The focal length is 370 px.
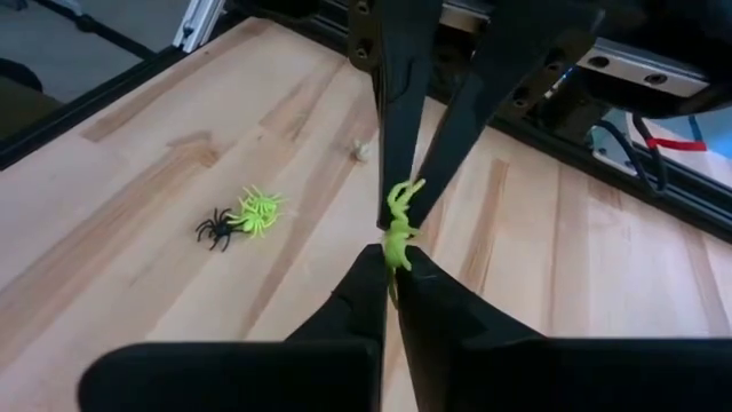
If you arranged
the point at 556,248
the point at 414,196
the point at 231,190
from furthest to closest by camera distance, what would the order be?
1. the point at 556,248
2. the point at 231,190
3. the point at 414,196

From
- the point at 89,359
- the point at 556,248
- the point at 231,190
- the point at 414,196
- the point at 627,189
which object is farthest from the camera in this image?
the point at 627,189

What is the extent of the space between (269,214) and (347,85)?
18.0 cm

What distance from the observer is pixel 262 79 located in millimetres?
349

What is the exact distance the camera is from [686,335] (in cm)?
29.8

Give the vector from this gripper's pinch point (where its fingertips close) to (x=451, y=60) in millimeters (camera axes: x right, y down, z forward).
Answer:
(23, -74, 34)

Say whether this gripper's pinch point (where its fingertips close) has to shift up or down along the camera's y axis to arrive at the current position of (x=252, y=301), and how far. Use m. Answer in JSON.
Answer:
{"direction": "down", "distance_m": 0.040}

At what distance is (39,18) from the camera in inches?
57.03

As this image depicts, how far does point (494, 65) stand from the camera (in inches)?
4.26

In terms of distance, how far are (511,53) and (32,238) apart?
0.861ft

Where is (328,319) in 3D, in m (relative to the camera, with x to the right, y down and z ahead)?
(-0.006, 0.020, 0.065)

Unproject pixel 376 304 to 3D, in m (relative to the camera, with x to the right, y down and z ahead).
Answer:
(0.002, 0.019, 0.070)

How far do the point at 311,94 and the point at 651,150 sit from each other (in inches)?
13.71

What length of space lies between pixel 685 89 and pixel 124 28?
194.3 cm

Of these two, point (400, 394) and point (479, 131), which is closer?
point (479, 131)

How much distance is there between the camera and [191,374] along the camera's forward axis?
3.4cm

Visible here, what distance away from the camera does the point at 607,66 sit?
0.416 ft

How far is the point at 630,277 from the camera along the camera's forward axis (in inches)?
12.64

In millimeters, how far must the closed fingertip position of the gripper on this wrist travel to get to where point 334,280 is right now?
144

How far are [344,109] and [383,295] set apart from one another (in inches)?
11.84

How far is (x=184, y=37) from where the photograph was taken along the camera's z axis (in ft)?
1.134

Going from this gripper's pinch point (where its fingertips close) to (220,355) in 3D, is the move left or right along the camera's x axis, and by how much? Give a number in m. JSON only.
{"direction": "left", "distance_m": 0.024}

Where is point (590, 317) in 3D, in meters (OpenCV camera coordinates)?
(0.175, 0.087, 0.284)

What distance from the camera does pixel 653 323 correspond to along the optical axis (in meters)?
0.297

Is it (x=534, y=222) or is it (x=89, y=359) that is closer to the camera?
(x=89, y=359)

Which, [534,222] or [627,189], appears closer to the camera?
[534,222]

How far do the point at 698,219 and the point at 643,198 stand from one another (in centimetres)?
5.8
